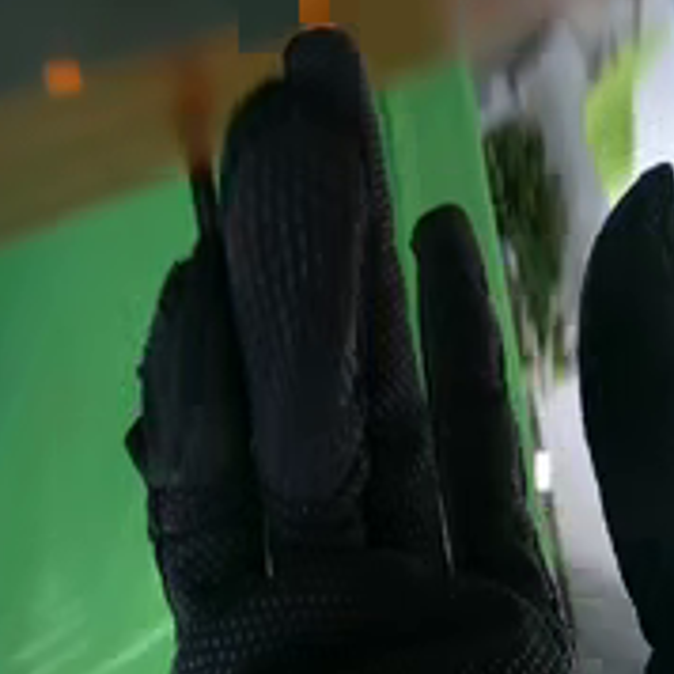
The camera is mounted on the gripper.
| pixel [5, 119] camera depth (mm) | 261 |
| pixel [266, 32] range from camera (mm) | 298 |
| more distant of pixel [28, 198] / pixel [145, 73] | pixel [28, 198] |
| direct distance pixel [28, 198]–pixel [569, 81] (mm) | 2896 |
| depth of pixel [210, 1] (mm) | 258 |
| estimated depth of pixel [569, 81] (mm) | 2551 |
